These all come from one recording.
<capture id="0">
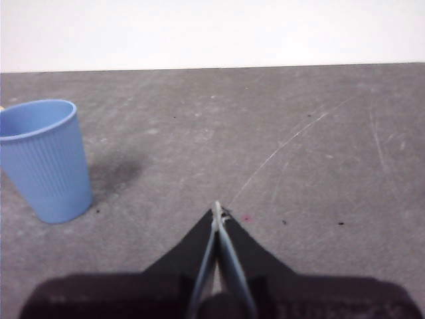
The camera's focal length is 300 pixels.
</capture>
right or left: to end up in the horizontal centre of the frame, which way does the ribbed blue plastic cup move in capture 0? right
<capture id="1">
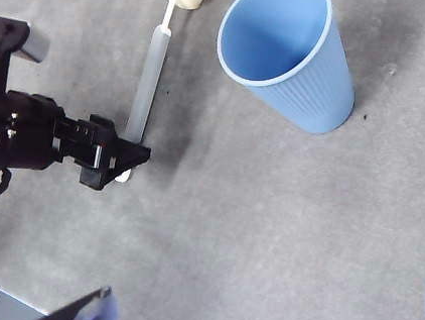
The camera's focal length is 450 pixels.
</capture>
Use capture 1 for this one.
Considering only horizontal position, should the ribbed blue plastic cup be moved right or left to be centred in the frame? left
